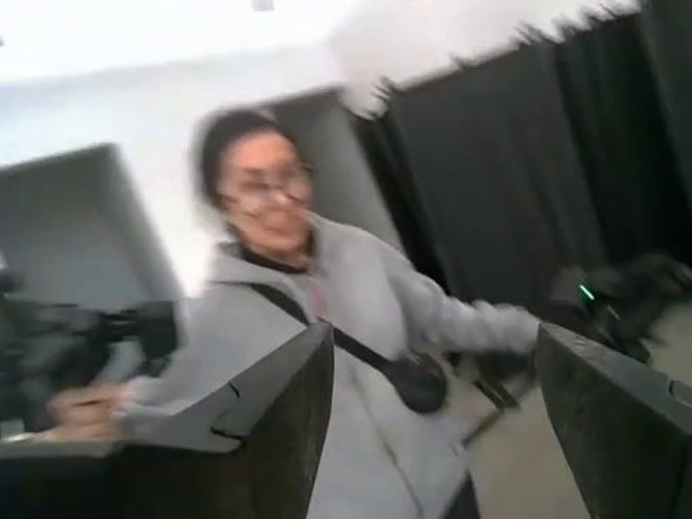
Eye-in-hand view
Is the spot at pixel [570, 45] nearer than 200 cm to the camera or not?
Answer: no
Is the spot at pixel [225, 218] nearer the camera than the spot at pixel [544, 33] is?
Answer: yes
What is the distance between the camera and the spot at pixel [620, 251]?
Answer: 271 cm
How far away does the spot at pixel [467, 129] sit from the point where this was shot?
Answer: 243 cm
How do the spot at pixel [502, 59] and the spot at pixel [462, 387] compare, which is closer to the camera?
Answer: the spot at pixel [502, 59]
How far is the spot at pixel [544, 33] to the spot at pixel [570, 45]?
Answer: 16 cm
